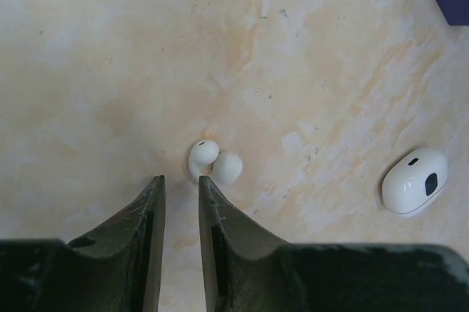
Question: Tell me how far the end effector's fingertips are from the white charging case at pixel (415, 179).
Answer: roughly 174 millimetres

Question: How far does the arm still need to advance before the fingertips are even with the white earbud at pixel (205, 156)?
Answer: Approximately 10 millimetres.

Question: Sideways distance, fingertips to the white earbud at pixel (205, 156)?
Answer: Approximately 11 millimetres to the right.

